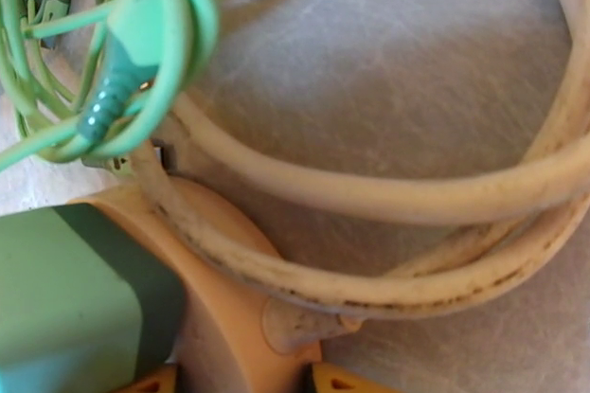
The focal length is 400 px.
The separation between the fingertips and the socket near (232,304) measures 2.4 cm.
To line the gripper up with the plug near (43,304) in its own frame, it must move 3.5 cm up.
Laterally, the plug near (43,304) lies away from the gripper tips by 3.9 cm left.
